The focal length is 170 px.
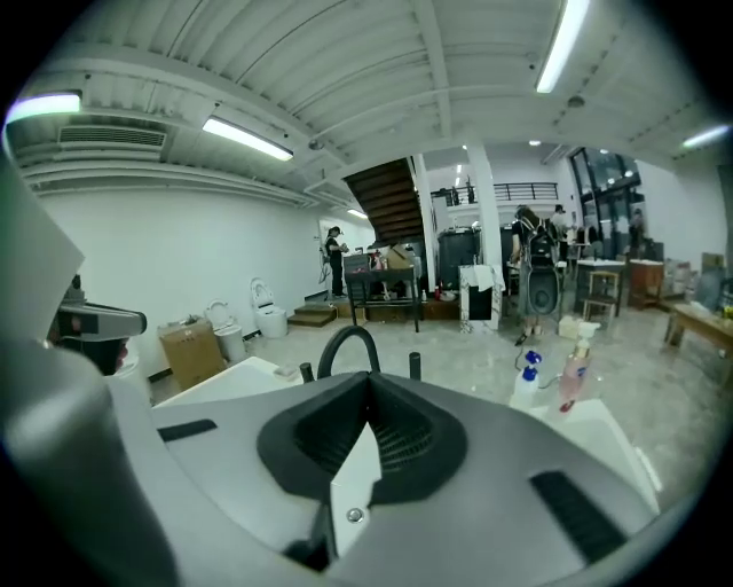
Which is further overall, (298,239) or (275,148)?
(298,239)

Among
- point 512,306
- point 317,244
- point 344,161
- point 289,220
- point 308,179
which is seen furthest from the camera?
point 317,244

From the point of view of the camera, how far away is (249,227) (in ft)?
8.47

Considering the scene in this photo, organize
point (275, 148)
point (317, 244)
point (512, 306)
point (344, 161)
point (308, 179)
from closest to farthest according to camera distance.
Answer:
point (275, 148)
point (512, 306)
point (344, 161)
point (308, 179)
point (317, 244)

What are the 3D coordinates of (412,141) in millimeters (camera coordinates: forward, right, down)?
(2167, 686, -2332)

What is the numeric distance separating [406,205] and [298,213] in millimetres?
2447

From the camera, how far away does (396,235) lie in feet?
14.12

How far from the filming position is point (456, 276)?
242.9 centimetres

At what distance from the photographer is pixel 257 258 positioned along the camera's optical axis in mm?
2745

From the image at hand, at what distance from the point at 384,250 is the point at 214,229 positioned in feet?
9.99

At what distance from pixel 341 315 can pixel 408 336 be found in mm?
1498

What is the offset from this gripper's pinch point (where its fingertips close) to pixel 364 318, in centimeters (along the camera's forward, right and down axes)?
(280.0, -6.6, 42.3)

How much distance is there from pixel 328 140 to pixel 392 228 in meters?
2.59

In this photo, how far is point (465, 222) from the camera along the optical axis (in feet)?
21.53

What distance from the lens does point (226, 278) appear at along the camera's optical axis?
2.23 metres

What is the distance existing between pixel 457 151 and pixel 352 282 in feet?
16.17

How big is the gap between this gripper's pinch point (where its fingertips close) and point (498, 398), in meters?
1.40

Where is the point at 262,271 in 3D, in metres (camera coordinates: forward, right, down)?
(2.845, -1.937, -0.348)

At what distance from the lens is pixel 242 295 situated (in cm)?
247.1

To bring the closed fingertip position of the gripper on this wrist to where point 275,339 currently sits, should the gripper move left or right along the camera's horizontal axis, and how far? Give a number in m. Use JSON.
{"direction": "left", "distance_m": 1.480}

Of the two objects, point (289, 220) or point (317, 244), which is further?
point (317, 244)

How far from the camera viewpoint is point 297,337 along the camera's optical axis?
252.2 cm

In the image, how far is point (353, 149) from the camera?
91.19 inches

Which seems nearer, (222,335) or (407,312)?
(222,335)

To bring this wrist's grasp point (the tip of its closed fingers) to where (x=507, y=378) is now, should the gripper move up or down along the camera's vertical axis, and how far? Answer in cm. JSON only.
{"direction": "down", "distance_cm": 64.5}

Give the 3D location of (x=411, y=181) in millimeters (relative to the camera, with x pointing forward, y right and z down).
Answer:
(2950, 820, -2089)

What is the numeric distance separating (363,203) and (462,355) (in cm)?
345.8
